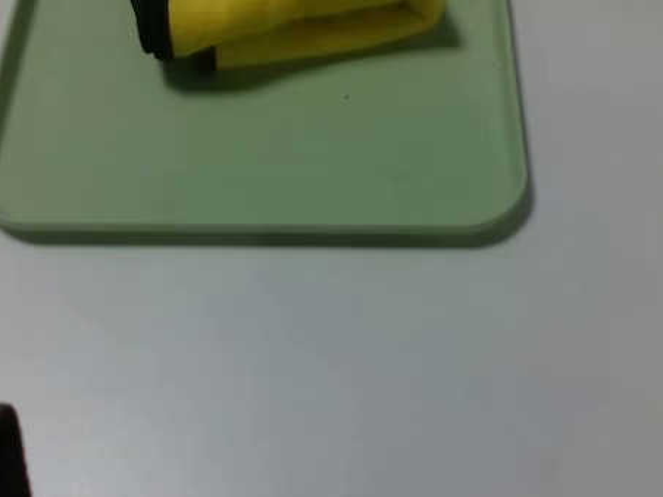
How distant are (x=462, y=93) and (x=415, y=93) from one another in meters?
0.025

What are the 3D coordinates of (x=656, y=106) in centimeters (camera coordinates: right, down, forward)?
(17.0, -7.4, 46.8)

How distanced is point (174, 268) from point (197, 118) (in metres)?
0.089

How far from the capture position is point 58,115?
46.6 cm

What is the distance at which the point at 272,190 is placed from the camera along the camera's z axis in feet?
1.443

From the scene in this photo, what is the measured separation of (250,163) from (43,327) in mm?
126

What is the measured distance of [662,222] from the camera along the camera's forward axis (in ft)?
1.414

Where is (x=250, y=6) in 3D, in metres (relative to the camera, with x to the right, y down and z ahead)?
(-0.041, -0.122, 0.449)

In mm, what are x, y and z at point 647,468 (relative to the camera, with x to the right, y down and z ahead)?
(130, 90, 370)

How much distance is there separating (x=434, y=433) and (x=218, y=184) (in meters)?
0.162

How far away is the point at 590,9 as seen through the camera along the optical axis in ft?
1.653

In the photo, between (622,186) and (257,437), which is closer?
(257,437)

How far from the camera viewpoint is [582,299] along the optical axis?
41.0 centimetres

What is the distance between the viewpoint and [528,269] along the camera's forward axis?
1.372 feet

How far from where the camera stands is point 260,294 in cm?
41.3

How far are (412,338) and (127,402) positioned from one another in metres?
0.128

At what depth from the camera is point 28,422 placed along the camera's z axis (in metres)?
0.383

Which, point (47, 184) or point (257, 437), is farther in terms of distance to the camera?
point (47, 184)

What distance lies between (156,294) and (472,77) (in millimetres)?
203

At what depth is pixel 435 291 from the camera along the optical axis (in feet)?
1.354

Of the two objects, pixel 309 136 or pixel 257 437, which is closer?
pixel 257 437
